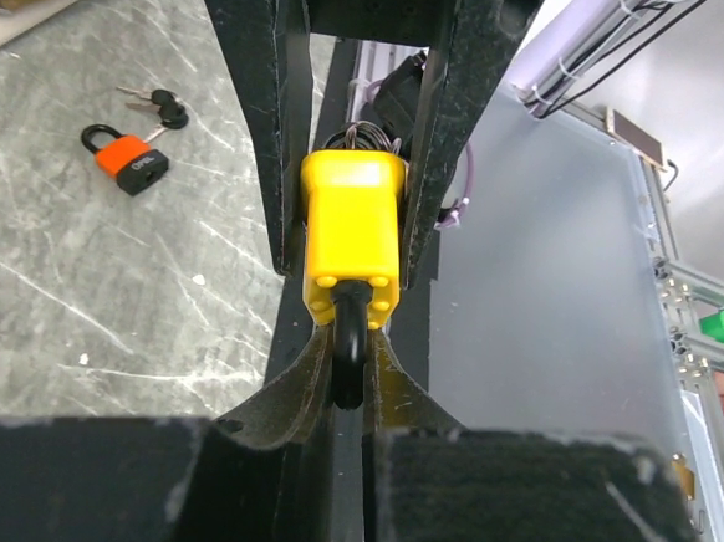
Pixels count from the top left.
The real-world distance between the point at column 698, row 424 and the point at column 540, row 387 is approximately 10 inches.
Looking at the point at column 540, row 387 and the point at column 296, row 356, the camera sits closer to the point at column 296, row 356.
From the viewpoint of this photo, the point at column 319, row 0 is 5 inches away.
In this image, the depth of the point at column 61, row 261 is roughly 15 inches.
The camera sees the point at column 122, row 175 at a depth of 16 inches.
